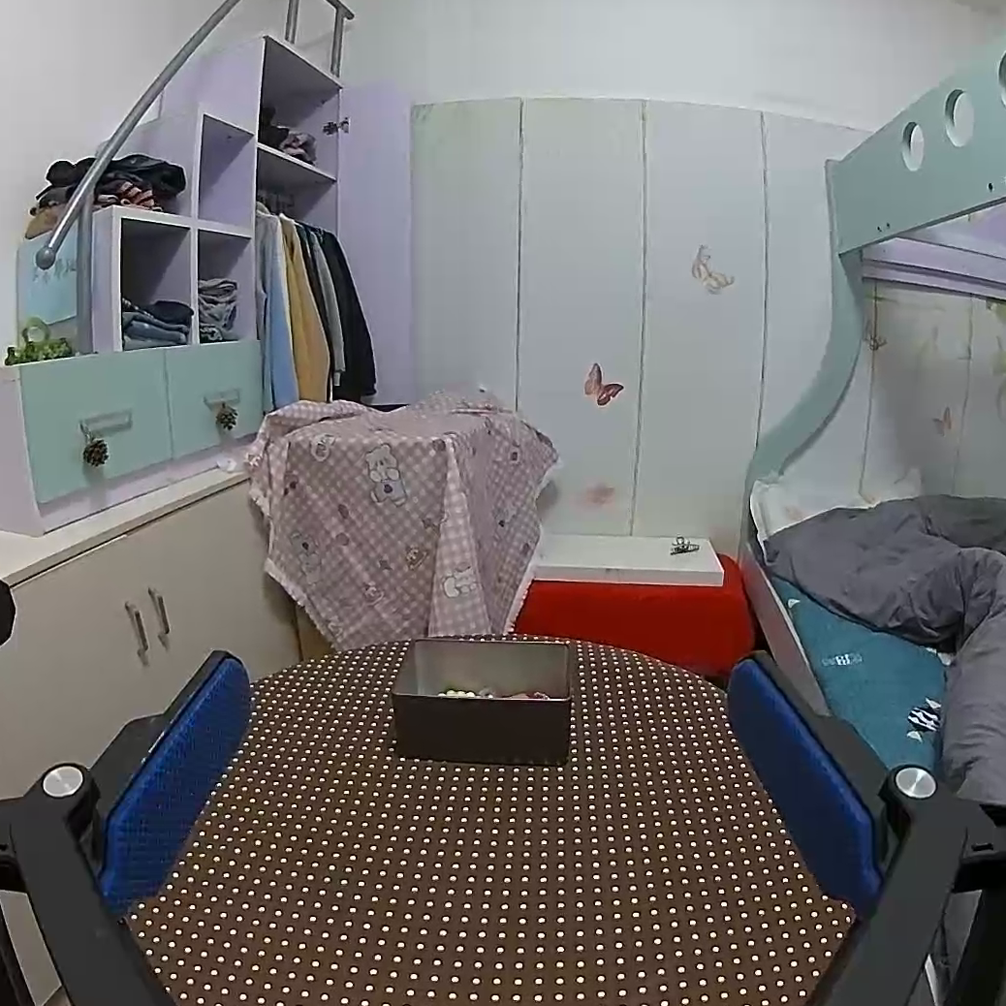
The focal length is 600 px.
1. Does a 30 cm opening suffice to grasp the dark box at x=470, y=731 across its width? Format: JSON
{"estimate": true}
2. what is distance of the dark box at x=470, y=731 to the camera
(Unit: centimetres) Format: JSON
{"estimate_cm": 45.3}
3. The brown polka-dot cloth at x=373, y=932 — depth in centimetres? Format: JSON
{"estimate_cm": 28.9}
